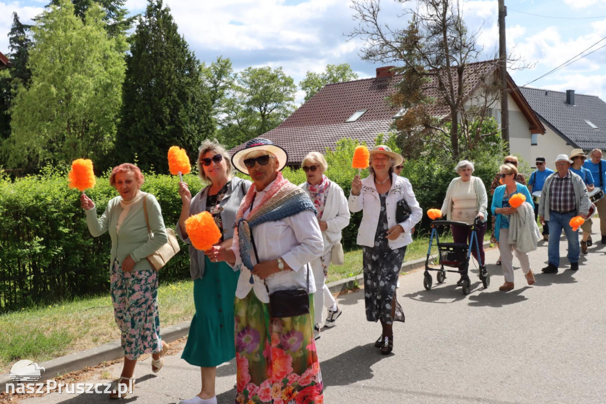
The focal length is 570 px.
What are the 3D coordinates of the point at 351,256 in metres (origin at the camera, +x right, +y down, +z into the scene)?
(1.01, 1.14, 11.94)

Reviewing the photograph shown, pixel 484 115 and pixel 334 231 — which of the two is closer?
pixel 334 231

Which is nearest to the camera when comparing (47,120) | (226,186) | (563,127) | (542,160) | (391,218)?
(226,186)

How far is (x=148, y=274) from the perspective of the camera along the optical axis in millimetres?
4984

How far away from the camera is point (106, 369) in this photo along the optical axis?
5.56 meters

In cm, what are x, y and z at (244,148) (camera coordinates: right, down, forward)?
(-39, -36, 378)

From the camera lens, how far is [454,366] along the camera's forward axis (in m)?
5.41

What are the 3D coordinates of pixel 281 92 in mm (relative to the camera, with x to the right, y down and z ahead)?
(-2486, -12634, 65438)

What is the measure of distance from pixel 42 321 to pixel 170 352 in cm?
175

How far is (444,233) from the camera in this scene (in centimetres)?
1455

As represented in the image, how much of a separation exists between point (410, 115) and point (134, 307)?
1520 centimetres

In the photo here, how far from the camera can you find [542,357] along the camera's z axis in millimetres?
5605

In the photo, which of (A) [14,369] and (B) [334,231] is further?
(B) [334,231]

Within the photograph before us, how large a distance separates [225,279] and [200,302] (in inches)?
11.1

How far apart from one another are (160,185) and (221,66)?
52.7 m

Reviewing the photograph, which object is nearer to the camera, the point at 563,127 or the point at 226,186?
the point at 226,186

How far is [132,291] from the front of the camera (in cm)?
491

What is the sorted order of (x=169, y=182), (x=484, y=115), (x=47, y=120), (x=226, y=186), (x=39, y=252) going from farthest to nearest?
(x=47, y=120) > (x=484, y=115) > (x=169, y=182) > (x=39, y=252) > (x=226, y=186)

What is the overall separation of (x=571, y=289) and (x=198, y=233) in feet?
24.3

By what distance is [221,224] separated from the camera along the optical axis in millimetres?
4480

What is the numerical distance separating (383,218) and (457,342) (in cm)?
161

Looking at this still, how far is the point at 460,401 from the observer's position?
4559mm

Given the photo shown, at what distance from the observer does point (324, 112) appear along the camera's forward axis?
37.9m
